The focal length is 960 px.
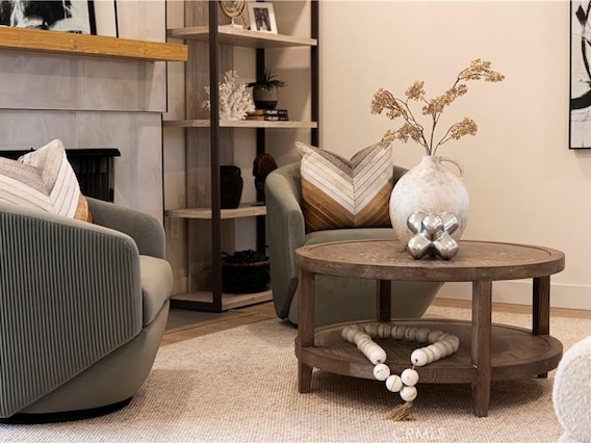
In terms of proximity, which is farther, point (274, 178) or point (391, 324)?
point (274, 178)

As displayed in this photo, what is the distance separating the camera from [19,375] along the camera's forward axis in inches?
109

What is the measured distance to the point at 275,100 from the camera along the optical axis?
18.0 feet

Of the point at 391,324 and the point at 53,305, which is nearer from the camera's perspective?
the point at 53,305

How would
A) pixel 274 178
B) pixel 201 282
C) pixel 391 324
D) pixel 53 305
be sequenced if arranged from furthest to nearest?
pixel 201 282, pixel 274 178, pixel 391 324, pixel 53 305

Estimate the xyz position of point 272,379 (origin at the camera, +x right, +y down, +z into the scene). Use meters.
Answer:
(-0.08, 0.57, 3.43)

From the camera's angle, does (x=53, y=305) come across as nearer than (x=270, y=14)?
Yes

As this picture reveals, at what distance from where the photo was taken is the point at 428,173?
3.37 metres

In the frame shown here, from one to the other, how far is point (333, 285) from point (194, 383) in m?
0.92

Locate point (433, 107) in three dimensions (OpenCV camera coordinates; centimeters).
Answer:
(51, -42, 351)

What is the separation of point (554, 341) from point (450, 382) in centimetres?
58

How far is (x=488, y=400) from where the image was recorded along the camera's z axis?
2988 mm

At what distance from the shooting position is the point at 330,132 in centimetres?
570

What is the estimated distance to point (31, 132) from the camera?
13.8ft

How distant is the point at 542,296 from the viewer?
133 inches

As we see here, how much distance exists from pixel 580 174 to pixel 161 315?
8.54 feet

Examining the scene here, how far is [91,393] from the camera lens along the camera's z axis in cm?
288

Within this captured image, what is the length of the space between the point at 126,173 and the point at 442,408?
2278mm

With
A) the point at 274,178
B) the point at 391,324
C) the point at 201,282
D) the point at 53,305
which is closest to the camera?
the point at 53,305

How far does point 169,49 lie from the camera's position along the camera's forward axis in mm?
4665

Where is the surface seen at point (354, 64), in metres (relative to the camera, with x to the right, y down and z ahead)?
(0.34, -0.91, 5.59)

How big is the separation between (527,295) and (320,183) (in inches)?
53.9

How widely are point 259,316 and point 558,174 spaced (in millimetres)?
1706
